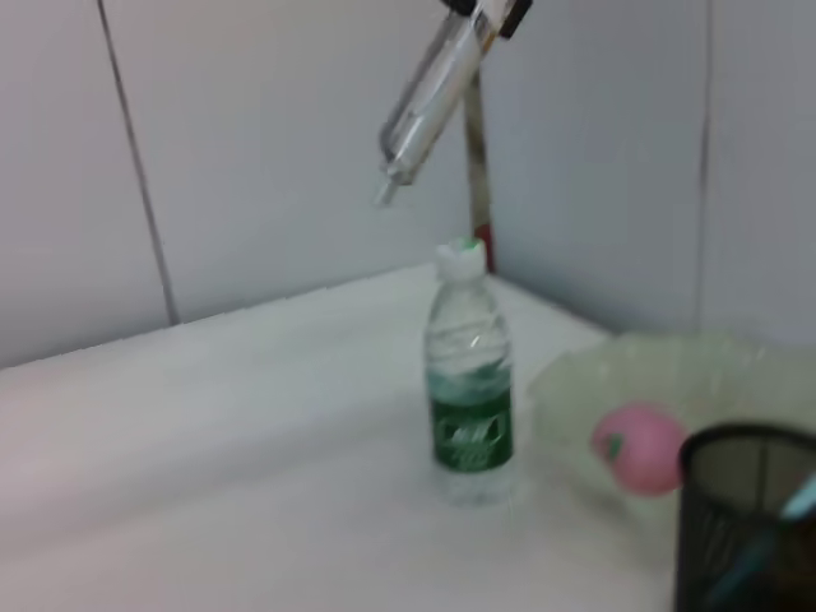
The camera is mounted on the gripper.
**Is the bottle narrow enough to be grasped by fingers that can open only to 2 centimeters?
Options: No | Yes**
No

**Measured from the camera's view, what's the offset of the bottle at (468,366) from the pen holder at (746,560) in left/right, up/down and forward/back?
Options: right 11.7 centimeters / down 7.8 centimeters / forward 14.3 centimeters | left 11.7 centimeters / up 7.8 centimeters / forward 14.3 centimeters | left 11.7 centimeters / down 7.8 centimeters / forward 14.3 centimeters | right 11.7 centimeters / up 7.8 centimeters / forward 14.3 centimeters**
left 11.7 centimeters / up 7.8 centimeters / forward 14.3 centimeters

